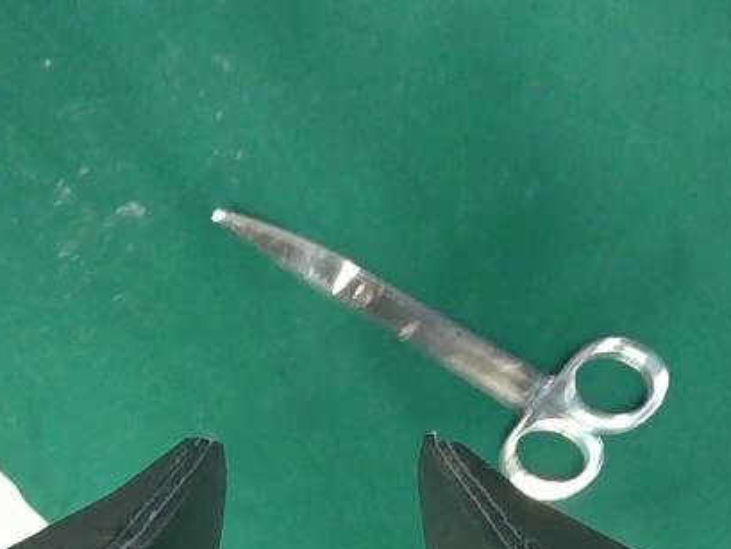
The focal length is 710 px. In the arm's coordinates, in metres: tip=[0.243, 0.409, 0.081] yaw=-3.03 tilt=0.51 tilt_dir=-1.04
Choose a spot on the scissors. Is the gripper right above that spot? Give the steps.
Scissors: pixel (549, 401)
Spot straight below the gripper: (361, 331)
Offset right in the picture: about 0.057 m
Offset up in the picture: about -0.016 m
Picture right, in the arm's axes = (cos(yaw), sin(yaw)) = (cos(-3.03), sin(-3.03)) = (-0.994, -0.111)
Picture up, in the arm's axes = (-sin(yaw), cos(yaw)) = (0.111, -0.994)
Move = offset right * picture right + offset up * picture up = 0.057 * (-0.994, -0.111) + (-0.016) * (0.111, -0.994) = (-0.058, 0.010) m
New position = tip + move = (0.243, 0.409) + (-0.058, 0.010) = (0.185, 0.419) m
Distance to move = sqrt((-0.058)^2 + 0.010^2) = 0.059 m
Lined up (within 0.02 m)? 0.059 >= 0.02, so no
